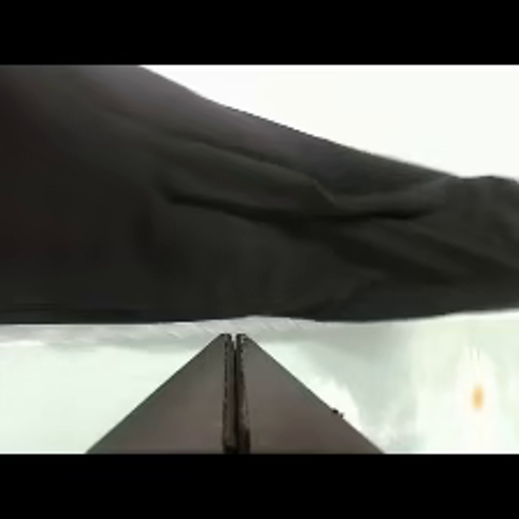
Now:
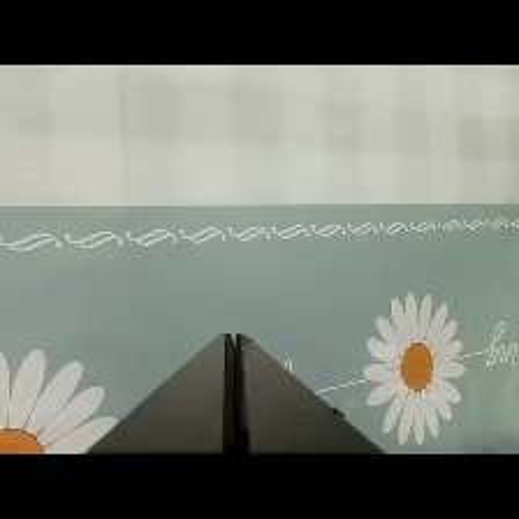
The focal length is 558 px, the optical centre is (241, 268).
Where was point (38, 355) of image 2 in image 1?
out of view
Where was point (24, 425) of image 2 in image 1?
out of view
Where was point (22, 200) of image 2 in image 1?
out of view
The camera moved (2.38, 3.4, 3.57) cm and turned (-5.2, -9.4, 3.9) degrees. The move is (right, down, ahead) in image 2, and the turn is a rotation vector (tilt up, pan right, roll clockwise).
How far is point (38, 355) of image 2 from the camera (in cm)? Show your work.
Match in image 1: out of view, so can't triangulate
Depth by eye ~ 29.1 cm
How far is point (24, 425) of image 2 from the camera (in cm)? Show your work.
Match in image 1: out of view, so can't triangulate
Depth by eye ~ 28.6 cm
